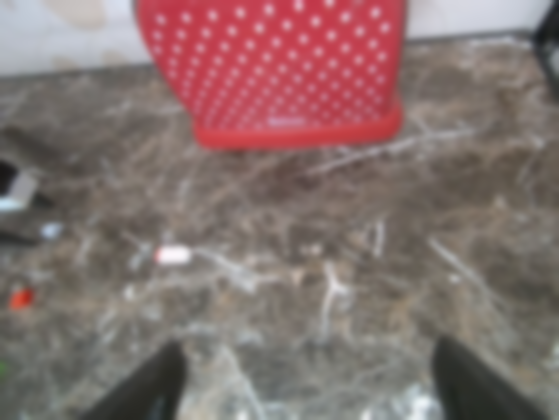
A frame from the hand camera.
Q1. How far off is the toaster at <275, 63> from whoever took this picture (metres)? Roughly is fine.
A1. 0.24 meters

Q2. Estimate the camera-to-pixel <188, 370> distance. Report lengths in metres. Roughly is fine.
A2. 0.28 meters

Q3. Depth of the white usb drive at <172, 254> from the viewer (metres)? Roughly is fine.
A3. 0.33 meters

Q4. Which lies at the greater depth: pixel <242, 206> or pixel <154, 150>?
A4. Pixel <154, 150>

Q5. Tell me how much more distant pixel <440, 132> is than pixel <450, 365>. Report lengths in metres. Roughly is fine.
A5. 0.23 meters

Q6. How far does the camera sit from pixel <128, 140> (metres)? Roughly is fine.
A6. 0.43 meters

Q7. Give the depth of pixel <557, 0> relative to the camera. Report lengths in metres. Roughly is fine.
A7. 0.32 meters

